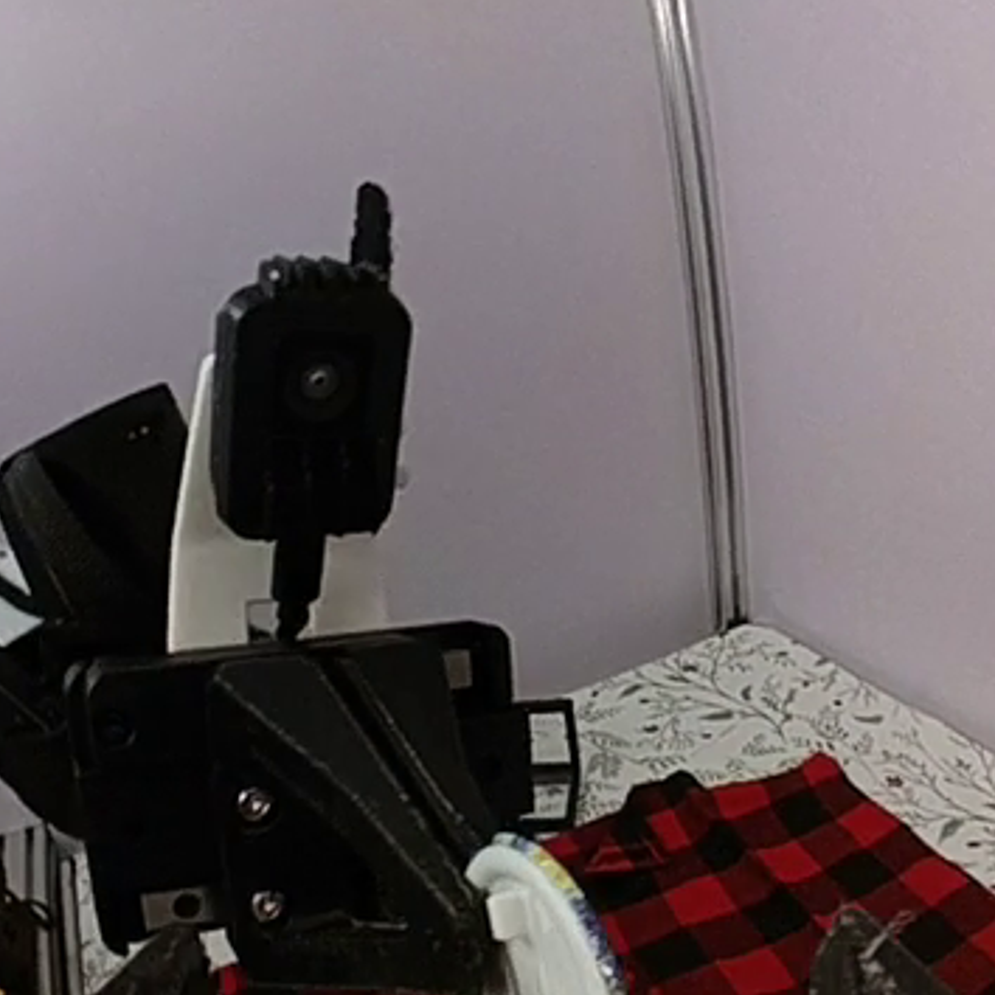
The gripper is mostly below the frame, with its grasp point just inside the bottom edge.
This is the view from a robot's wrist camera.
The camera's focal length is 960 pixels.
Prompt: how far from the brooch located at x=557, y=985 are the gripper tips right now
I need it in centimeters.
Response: 1.2 cm.

